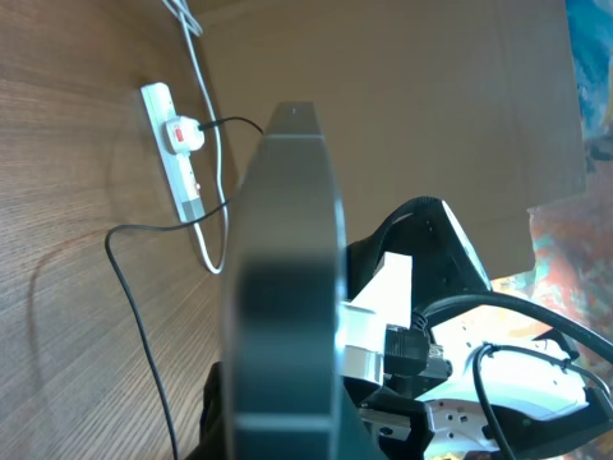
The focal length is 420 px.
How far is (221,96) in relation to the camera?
3.133 ft

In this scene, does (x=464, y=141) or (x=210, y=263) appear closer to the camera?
(x=210, y=263)

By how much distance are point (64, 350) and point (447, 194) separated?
858 millimetres

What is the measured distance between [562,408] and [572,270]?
8.579 feet

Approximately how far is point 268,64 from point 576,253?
241.5cm

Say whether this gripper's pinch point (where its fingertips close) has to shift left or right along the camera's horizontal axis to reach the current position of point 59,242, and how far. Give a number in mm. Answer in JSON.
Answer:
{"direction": "left", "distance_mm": 208}

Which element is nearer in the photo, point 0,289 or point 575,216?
point 0,289

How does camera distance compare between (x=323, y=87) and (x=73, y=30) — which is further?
(x=323, y=87)

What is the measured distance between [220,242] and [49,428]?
480 mm

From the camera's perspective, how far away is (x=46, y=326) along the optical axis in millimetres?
311

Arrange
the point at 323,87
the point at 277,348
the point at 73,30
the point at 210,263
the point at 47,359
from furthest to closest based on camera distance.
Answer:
the point at 323,87 → the point at 210,263 → the point at 73,30 → the point at 47,359 → the point at 277,348

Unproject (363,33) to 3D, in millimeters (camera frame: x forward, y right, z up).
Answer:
(909, 123, 429)

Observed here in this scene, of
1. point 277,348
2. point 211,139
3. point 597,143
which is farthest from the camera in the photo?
point 597,143

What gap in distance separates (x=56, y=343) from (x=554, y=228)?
109.67 inches

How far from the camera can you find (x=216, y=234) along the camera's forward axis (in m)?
0.75

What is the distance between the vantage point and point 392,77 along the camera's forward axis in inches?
36.37

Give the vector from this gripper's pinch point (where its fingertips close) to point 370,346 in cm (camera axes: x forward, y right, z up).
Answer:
(3.0, 2.3, -0.1)

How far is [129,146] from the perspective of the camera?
51.1 cm

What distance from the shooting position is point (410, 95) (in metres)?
0.93

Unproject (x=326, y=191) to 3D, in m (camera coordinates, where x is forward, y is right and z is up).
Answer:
(0.060, 0.003, 0.006)

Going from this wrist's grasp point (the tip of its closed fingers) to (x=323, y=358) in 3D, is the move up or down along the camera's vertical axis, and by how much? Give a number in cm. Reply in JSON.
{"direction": "up", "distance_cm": 1.8}

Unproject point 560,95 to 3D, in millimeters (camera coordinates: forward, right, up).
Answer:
(921, 556, 296)

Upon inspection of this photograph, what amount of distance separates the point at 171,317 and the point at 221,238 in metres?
0.28

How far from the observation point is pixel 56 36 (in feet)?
1.36

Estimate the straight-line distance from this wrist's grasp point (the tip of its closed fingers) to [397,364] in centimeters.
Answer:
5.0

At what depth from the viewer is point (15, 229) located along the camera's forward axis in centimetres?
30.4

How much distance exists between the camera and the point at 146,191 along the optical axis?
20.66 inches
